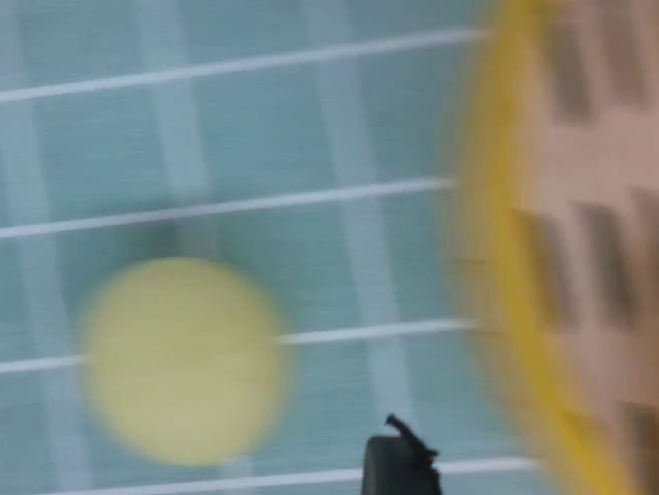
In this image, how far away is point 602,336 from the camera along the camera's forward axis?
0.228 meters

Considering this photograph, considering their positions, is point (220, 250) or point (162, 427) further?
point (220, 250)

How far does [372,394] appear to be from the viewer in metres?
0.259

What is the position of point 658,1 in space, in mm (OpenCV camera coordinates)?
(78, -59, 233)

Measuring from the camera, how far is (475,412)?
0.259 m

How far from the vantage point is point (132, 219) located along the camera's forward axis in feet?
0.852

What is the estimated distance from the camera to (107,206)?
26.0 centimetres

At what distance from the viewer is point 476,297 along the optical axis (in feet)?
0.855

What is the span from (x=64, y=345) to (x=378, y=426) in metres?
0.092

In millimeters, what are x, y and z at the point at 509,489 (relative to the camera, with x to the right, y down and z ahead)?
(49, 67, 258)

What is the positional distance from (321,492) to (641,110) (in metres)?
0.130

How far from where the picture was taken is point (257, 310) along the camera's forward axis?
22.9 cm

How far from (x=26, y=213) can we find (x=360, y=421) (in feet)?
0.370

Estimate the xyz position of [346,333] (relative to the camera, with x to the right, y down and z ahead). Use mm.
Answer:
(5, 24, 259)

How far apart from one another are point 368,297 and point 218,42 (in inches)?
3.32

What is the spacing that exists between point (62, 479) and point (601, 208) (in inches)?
6.39

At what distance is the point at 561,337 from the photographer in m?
0.227

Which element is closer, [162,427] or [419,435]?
[162,427]

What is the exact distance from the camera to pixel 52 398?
0.842 feet

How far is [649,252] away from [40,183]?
6.44 inches
